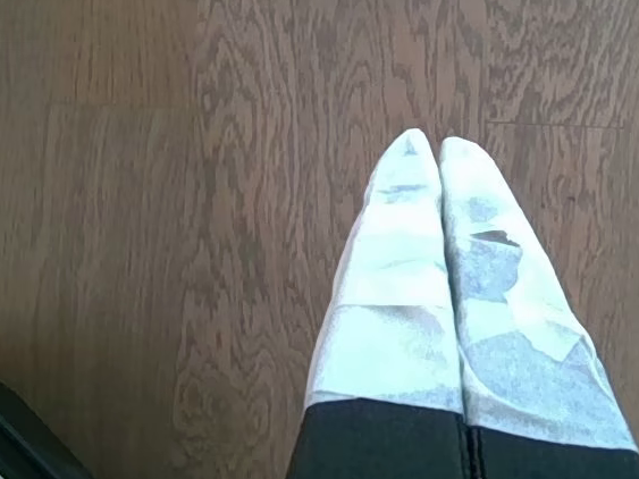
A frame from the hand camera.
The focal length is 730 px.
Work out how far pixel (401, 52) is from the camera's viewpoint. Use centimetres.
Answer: 64.9 cm.
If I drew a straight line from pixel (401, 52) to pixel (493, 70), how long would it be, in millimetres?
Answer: ~85 mm
